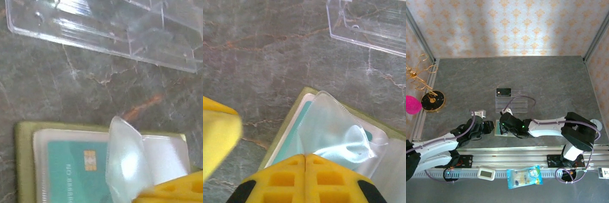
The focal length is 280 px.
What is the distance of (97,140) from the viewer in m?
0.158

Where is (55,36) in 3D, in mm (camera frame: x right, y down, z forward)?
(-28, -38, 165)

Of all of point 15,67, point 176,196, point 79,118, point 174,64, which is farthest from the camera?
point 174,64

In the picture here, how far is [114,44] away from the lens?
0.663 ft

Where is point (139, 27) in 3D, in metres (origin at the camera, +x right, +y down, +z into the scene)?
(0.027, -0.054, 0.220)

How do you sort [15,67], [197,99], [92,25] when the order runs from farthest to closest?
[197,99]
[92,25]
[15,67]

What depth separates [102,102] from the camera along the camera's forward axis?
0.183 metres

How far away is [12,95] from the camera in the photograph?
0.136 metres

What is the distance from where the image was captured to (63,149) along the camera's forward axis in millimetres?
142

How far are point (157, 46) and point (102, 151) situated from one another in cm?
12.0

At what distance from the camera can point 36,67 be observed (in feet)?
0.497

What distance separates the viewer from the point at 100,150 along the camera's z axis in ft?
0.516

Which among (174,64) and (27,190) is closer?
(27,190)

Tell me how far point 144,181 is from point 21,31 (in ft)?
0.330

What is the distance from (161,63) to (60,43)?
4.13 inches

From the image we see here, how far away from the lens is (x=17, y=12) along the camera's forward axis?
150mm

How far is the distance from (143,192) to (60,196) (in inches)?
1.56

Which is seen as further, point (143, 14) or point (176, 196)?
point (143, 14)

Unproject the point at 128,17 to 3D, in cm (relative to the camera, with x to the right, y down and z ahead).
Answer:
(1.9, -6.2, 22.0)

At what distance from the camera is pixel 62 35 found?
0.169m

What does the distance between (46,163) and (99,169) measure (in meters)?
0.032

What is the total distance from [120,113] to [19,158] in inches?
3.36

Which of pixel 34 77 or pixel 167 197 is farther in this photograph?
pixel 34 77
